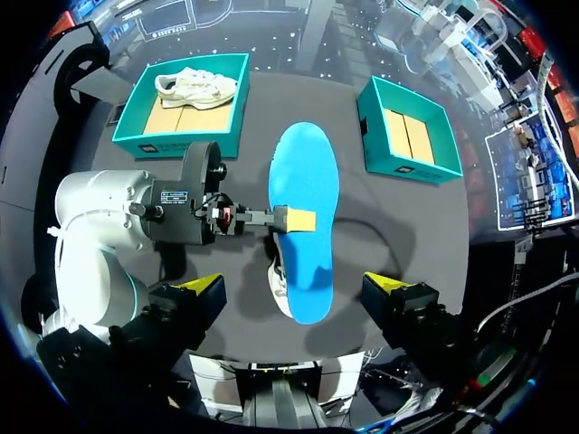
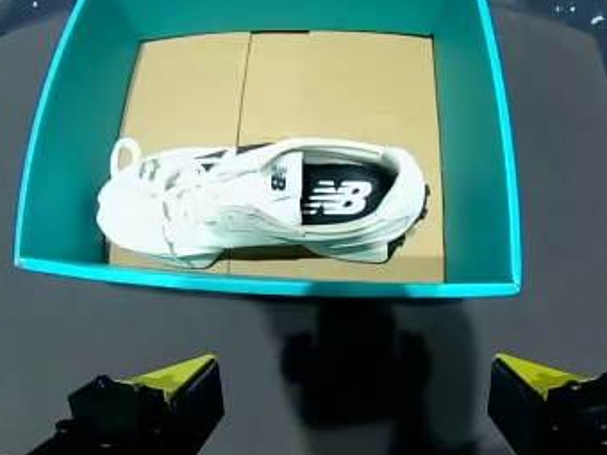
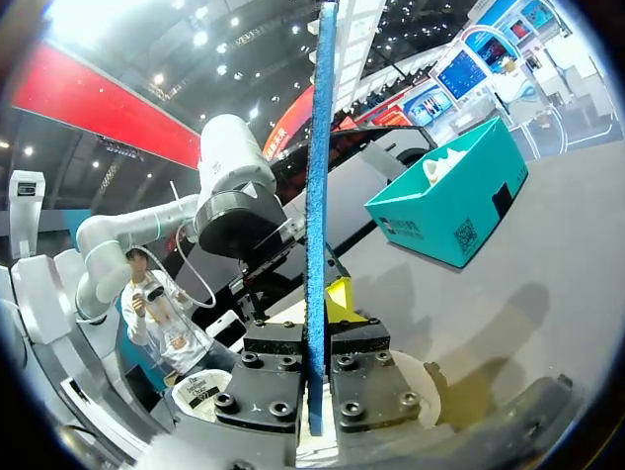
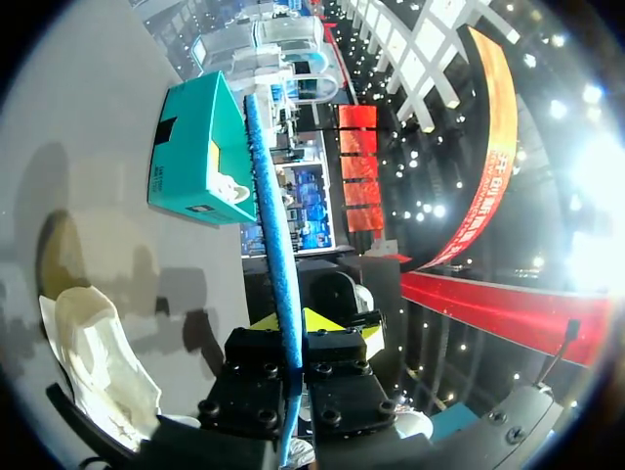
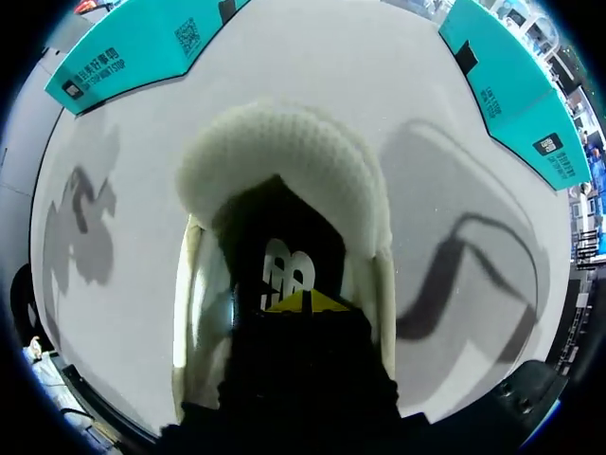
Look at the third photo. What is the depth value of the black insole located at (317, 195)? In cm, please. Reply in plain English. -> The camera is 8.0 centimeters from the black insole located at (317, 195).
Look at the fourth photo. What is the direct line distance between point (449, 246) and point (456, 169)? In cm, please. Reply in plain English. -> Best guess: 192.0 centimeters.
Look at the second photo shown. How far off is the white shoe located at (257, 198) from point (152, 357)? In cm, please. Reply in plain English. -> About 21.8 centimeters apart.
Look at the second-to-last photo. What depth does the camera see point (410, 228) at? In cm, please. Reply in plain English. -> 571.4 centimeters from the camera.
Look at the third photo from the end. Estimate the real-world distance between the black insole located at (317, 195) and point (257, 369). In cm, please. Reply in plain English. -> I get 7.2 centimeters.
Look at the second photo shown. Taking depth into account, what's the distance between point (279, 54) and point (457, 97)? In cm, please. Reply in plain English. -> Straight line: 20.0 centimeters.
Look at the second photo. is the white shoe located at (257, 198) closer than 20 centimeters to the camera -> no
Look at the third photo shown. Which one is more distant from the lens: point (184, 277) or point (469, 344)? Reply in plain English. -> That would be point (184, 277).
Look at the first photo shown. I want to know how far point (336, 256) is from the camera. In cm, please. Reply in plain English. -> The depth is 52.0 centimeters.
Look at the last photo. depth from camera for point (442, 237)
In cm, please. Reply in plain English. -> 14.7 centimeters or so.
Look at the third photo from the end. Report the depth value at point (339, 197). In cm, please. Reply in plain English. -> It's about 253.1 centimeters away.
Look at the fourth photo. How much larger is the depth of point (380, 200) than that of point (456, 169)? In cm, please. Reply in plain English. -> 268.8 centimeters behind.
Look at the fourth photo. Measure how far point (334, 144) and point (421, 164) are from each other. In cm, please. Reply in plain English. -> approx 297.0 centimeters
